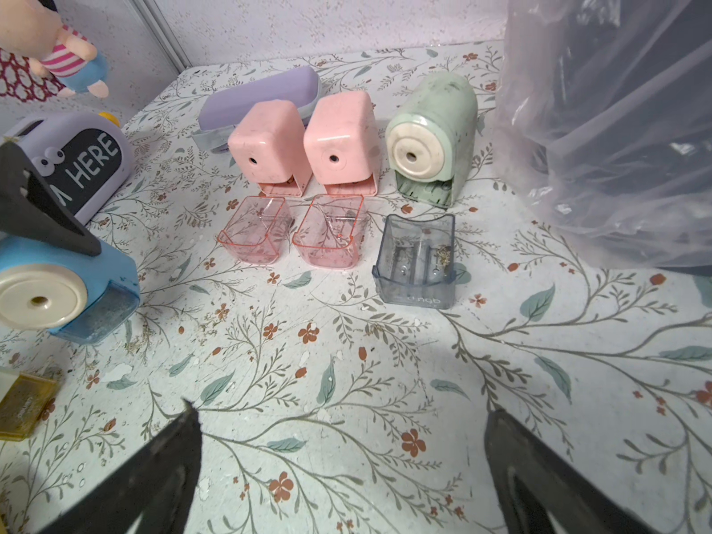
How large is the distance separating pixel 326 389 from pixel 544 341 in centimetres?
15.2

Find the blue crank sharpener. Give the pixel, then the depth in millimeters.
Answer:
(60, 282), 189 millimeters

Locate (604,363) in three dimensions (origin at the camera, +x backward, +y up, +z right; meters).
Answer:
(-0.190, -0.055, 0.152)

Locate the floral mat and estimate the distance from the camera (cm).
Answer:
(384, 370), 21.7 cm

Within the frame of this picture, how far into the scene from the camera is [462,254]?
9.90 inches

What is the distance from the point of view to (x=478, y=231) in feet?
0.851

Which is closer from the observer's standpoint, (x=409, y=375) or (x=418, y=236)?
(x=409, y=375)

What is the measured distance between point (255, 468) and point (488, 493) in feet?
0.479

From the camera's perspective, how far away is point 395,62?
0.439 m

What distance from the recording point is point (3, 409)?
236 millimetres

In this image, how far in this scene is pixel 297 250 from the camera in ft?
0.931

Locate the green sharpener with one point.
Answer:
(430, 138)

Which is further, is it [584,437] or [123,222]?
[123,222]

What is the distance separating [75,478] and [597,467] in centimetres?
35.4

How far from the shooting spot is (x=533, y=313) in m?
0.214

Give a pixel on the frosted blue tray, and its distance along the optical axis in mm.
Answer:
(100,321), 225 mm

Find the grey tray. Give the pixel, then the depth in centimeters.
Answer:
(414, 286), 21.1 centimeters

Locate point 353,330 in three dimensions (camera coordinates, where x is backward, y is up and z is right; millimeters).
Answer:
(-239, -47, -3)

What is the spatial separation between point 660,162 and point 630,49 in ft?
0.159

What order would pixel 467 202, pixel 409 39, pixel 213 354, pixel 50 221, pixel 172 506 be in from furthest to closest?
pixel 409 39 > pixel 467 202 > pixel 213 354 > pixel 50 221 > pixel 172 506

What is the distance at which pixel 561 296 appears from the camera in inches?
8.49

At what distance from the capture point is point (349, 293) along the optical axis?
0.845 ft
